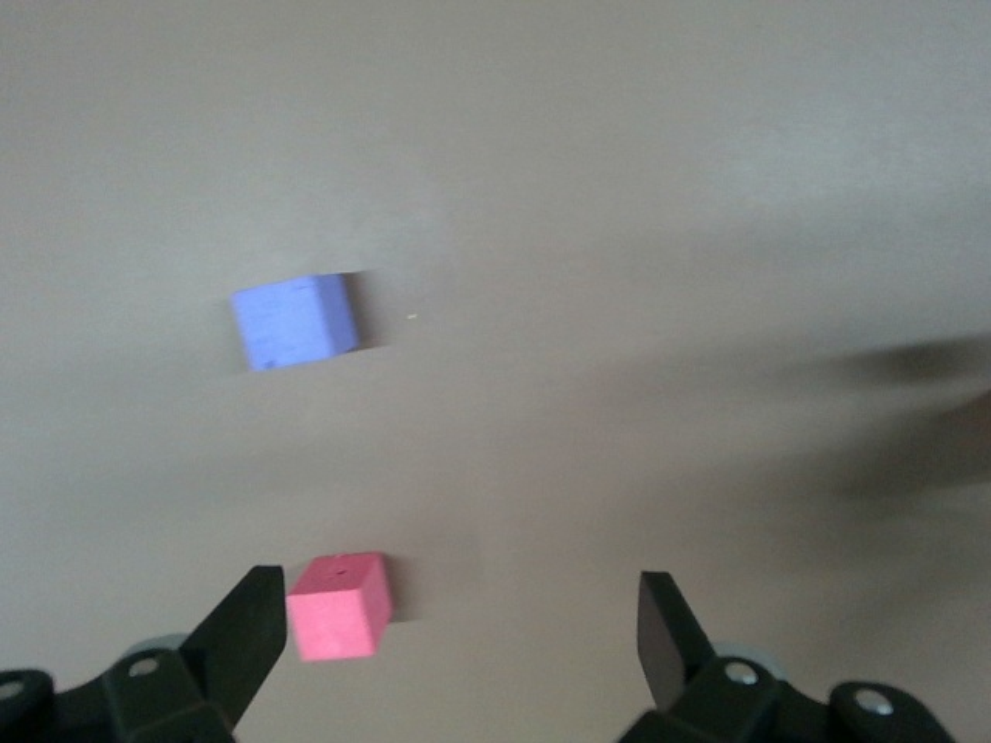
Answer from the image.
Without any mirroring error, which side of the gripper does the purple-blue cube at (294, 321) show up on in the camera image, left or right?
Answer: left
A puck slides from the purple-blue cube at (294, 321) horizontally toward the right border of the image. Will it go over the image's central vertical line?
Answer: yes
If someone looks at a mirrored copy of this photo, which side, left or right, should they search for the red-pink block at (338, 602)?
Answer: right
